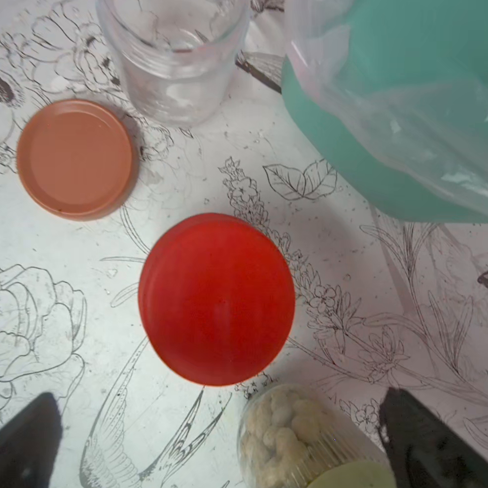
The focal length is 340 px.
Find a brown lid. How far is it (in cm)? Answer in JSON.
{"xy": [76, 148], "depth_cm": 24.2}
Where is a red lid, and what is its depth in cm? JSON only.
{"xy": [215, 293], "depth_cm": 13.8}
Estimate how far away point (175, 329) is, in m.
0.14
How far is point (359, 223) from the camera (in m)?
0.29
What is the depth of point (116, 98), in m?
0.27
